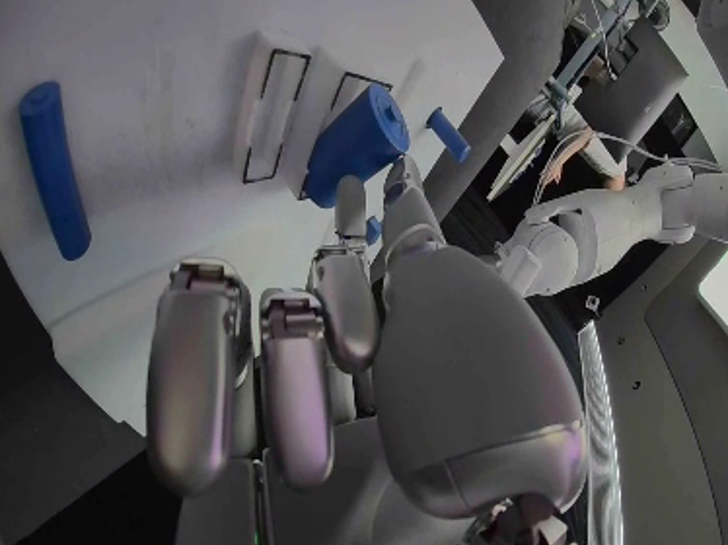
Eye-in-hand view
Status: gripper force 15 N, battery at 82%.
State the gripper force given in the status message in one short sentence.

The gripper force is 15 N.

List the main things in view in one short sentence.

A metallic robot hand, blue cylinders, white blocks with black markings, a white table and a white robot arm are in view.

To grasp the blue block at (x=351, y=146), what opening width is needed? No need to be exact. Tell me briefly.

It measures about 30 millimeters.

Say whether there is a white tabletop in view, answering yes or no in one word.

Yes

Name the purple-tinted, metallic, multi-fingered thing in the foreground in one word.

Hand

